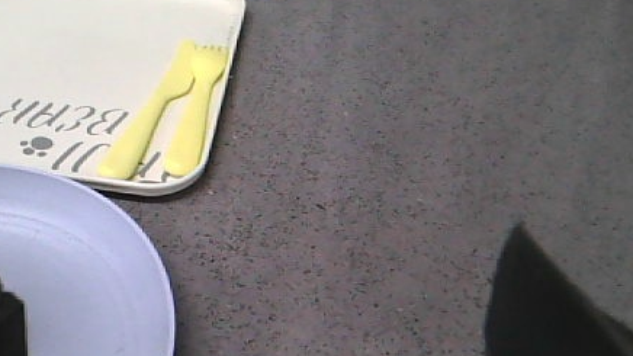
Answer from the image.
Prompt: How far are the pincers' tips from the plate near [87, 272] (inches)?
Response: 10.2 inches

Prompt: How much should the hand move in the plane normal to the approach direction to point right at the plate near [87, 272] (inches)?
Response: Left: 3.1 inches, then down: 4.9 inches

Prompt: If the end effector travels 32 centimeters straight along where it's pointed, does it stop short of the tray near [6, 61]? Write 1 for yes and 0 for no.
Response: 1

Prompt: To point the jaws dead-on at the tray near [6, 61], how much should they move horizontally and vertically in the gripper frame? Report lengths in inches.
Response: Left: 6.8 inches, then down: 2.8 inches

